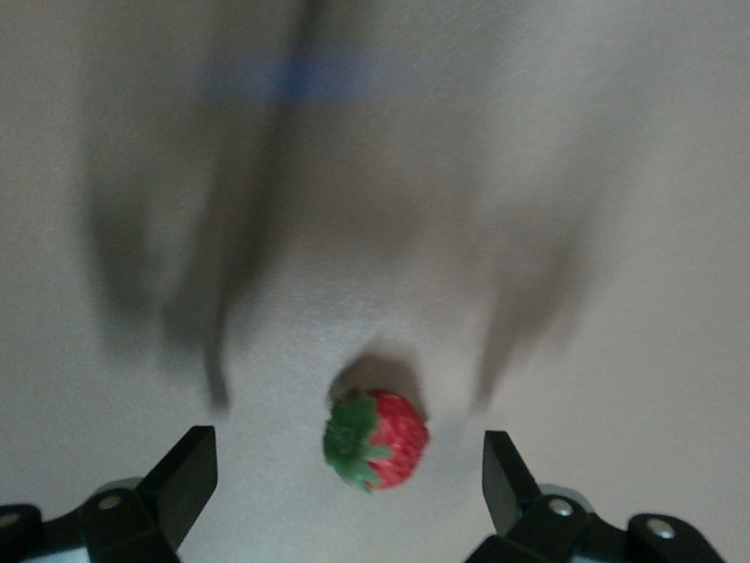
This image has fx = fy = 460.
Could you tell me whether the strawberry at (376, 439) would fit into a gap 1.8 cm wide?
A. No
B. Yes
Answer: A
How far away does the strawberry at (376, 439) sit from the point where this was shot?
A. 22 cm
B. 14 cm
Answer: B
